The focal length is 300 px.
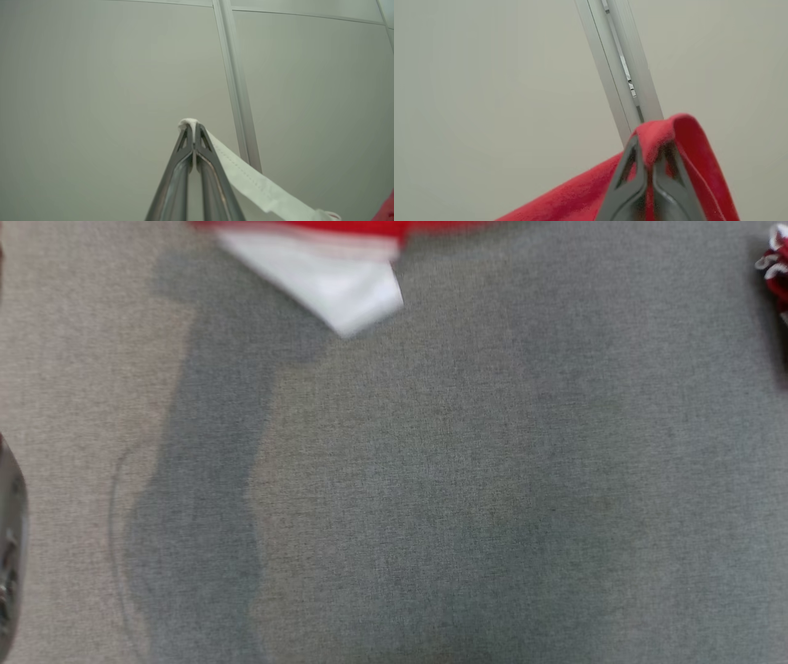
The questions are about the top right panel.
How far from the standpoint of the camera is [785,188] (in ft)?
1.25

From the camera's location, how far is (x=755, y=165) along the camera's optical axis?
394mm

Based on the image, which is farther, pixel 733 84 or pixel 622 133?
pixel 622 133

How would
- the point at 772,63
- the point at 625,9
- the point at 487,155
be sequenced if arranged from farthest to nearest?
the point at 487,155, the point at 625,9, the point at 772,63

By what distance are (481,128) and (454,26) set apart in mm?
175

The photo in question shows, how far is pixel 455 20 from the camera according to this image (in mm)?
538

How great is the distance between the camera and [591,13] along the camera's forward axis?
0.45 m

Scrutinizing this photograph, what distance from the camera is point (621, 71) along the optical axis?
1.459 feet

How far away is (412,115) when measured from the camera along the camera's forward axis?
60.8 centimetres

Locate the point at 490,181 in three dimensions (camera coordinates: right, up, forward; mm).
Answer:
(-176, -128, 568)

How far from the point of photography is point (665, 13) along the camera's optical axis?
408 mm

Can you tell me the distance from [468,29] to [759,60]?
45.9 cm

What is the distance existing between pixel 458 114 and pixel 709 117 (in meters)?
0.43

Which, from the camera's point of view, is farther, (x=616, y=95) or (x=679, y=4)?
(x=616, y=95)

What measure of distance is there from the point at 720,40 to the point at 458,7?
16.61 inches

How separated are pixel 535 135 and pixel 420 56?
0.25 metres

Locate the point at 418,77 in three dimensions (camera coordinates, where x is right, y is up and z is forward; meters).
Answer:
(-0.302, 0.059, 0.588)

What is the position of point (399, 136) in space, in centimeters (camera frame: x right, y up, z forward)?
(-35.8, -5.1, 62.8)

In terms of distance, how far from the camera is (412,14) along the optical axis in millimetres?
570

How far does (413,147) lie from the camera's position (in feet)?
2.03

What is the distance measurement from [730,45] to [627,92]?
16.3cm

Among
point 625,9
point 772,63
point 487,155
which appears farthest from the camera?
point 487,155

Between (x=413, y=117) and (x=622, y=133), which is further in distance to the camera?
(x=413, y=117)
